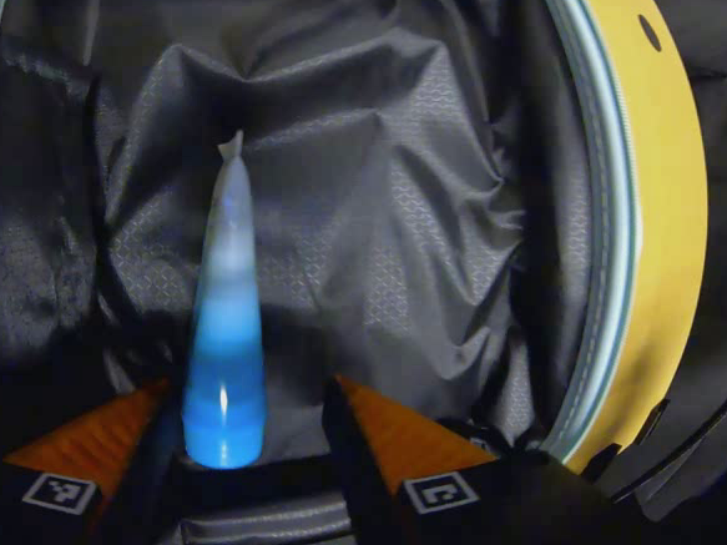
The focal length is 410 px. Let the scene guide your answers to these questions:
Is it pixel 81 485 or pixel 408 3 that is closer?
pixel 81 485

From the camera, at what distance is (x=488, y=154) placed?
0.557ft

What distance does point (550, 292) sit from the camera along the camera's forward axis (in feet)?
0.54

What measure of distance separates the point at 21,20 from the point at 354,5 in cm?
13.3

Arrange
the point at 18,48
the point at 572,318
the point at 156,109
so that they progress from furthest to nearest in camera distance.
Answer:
the point at 572,318
the point at 156,109
the point at 18,48

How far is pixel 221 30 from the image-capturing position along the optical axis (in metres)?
0.12

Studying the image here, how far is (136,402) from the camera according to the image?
0.11m

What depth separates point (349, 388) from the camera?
5.55 inches

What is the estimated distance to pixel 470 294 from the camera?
18.2 cm

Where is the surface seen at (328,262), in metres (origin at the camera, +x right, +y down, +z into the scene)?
(-0.013, -0.004, 0.154)

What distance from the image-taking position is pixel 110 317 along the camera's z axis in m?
0.12

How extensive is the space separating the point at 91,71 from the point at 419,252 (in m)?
0.15

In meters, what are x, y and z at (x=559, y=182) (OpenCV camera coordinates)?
(0.085, -0.038, 0.149)

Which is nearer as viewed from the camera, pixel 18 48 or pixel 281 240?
pixel 18 48

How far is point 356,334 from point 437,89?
0.406 ft

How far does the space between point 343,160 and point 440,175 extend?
4.5 cm

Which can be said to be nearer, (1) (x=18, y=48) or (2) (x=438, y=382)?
(1) (x=18, y=48)

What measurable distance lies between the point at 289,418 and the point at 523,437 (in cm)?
12.2

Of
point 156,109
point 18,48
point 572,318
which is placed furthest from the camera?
point 572,318

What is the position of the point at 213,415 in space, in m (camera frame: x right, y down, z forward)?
(-0.047, 0.057, 0.119)

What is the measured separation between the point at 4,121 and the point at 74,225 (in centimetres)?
4.6

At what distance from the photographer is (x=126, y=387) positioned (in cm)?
12.8

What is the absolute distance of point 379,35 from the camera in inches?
5.54
